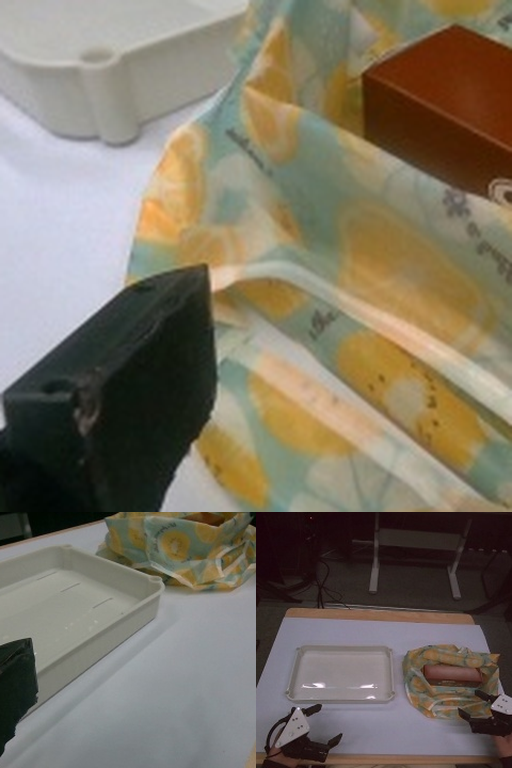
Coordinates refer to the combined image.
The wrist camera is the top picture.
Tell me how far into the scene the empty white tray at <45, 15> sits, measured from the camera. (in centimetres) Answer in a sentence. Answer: From the look of it, the empty white tray at <45, 15> is 38.9 centimetres from the camera.
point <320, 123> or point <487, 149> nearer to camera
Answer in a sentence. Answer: Looking at point <320, 123> and point <487, 149>, the camera sits closer to point <320, 123>.
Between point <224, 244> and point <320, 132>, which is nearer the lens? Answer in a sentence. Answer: Comparing how far point <320, 132> and point <224, 244> are from the camera, the nearer is point <320, 132>.
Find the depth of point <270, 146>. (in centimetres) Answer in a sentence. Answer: Seen from the camera, point <270, 146> lies at a depth of 16.5 centimetres.
